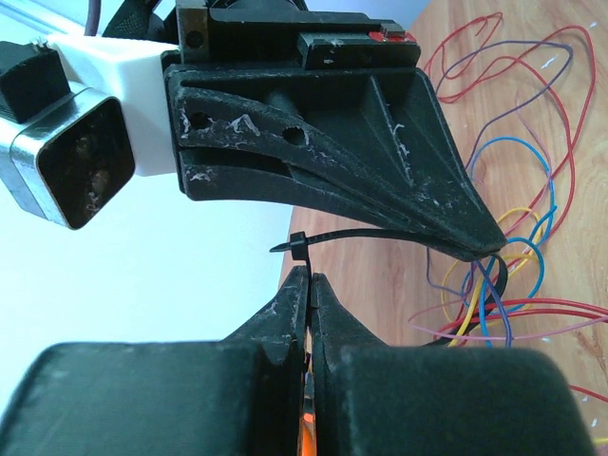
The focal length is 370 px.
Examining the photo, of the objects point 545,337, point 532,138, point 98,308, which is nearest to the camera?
point 545,337

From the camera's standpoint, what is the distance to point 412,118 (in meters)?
0.155

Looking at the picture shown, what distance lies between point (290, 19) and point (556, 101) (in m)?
0.228

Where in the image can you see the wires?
(494, 286)

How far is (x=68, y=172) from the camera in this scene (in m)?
0.128

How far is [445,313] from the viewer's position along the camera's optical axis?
0.955 feet

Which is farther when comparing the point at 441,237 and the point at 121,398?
the point at 441,237

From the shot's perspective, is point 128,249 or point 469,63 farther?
point 128,249

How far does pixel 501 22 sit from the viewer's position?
357 millimetres

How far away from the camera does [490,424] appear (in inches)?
1.18

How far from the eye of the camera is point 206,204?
0.718m

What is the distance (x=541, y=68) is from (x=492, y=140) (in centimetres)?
6.3

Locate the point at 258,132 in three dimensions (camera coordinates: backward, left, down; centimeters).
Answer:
(-12.8, 1.8, -3.4)

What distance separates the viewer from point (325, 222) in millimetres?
588

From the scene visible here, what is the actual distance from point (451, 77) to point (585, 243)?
10.20 inches

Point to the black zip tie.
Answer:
(380,231)

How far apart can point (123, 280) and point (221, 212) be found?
0.220 meters

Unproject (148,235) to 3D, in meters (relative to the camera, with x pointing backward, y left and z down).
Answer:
(-0.642, 0.280, 0.006)

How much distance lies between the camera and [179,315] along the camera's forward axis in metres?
0.608
